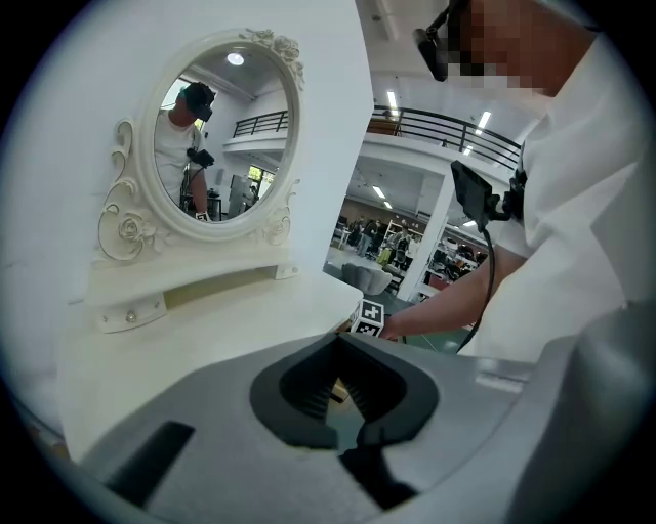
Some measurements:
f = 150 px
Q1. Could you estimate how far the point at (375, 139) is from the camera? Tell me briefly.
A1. The depth of the point at (375, 139) is 257.1 cm.

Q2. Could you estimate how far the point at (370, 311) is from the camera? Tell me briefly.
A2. The depth of the point at (370, 311) is 33.7 cm.

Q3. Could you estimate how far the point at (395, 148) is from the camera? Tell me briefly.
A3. The depth of the point at (395, 148) is 248.3 cm.

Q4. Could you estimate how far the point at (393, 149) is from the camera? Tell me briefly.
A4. The depth of the point at (393, 149) is 250.9 cm.

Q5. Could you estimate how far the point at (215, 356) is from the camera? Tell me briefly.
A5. The depth of the point at (215, 356) is 24.6 cm.

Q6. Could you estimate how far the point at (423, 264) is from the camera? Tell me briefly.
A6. The depth of the point at (423, 264) is 257.3 cm.

